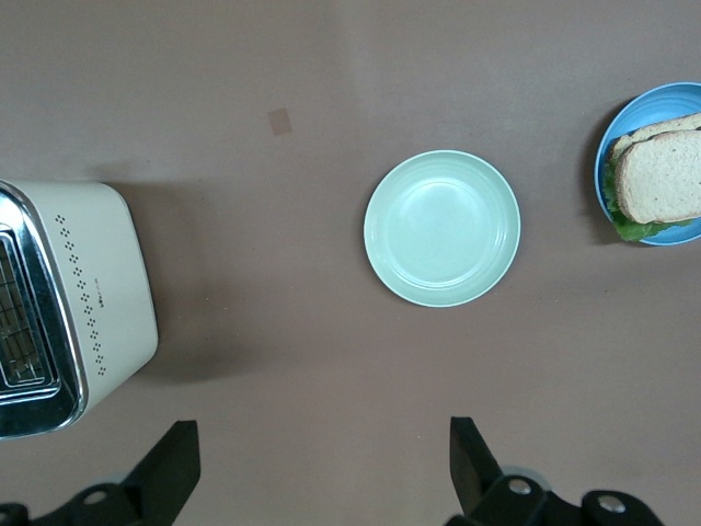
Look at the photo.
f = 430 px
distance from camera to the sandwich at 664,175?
0.486 m.
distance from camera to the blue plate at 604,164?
0.534 m.
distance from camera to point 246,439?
0.609 m.
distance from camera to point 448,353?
0.588 m.
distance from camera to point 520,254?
0.565 m.
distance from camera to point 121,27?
0.512 m.
